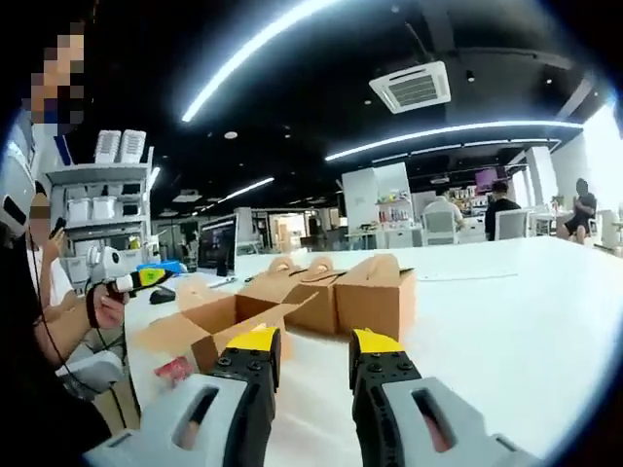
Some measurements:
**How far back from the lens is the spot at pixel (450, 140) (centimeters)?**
343.5

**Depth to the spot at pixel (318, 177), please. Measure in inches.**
201.7

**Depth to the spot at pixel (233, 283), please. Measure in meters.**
0.699

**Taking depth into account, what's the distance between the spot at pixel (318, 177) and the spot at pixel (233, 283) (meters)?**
4.740

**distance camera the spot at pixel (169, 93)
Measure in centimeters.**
158.2

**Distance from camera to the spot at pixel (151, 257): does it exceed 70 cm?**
Yes

